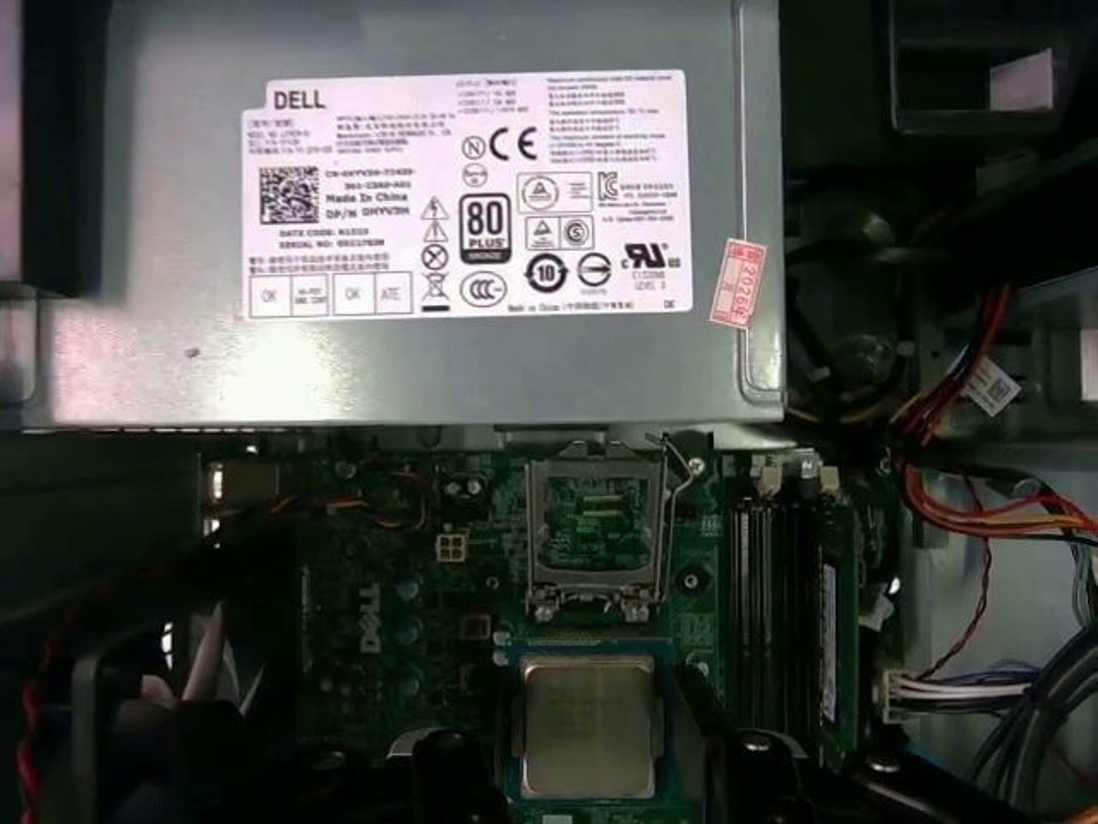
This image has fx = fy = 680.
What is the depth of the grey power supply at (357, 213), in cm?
11.7
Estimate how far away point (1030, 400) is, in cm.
26.1
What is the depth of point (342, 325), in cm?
11.6
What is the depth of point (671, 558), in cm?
25.6
